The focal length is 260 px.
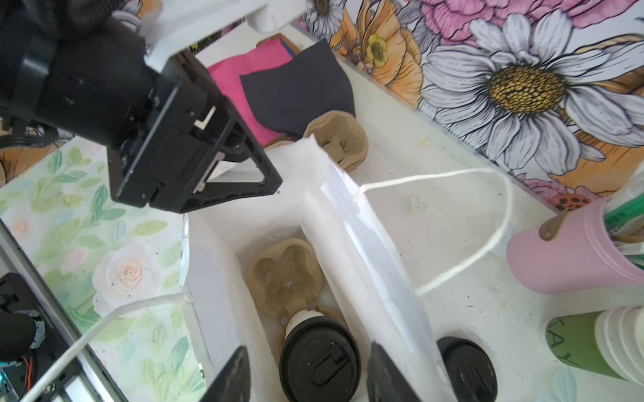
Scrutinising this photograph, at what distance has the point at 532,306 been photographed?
1.441ft

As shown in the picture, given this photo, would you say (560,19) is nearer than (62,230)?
Yes

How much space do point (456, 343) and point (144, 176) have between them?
434 mm

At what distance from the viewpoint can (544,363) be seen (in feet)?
1.330

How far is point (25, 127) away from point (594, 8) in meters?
0.562

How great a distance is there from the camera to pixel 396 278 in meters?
0.183

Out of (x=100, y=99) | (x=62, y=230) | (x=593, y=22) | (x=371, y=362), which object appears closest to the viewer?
(x=371, y=362)

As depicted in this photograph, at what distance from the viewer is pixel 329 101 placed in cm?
49.5

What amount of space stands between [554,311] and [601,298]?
9.3cm

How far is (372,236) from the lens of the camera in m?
0.194

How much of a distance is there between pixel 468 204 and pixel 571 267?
170 millimetres

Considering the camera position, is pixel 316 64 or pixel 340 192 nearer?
pixel 340 192

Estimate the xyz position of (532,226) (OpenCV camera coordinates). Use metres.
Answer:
(0.394, 0.046, 0.497)

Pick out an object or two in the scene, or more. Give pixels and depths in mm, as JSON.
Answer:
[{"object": "white paper bag", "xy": [366, 240], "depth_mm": 204}, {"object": "loose black lid", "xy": [467, 374], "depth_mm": 356}, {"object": "takeout coffee", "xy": [321, 367], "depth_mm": 250}, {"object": "brown pulp carrier", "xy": [283, 272], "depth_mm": 405}]

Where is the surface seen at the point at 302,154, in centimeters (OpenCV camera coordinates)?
(-1.7, -3.6, 21.8)

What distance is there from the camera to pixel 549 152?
19.03 inches

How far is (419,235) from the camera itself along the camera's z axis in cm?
47.0

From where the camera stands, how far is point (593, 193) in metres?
0.478
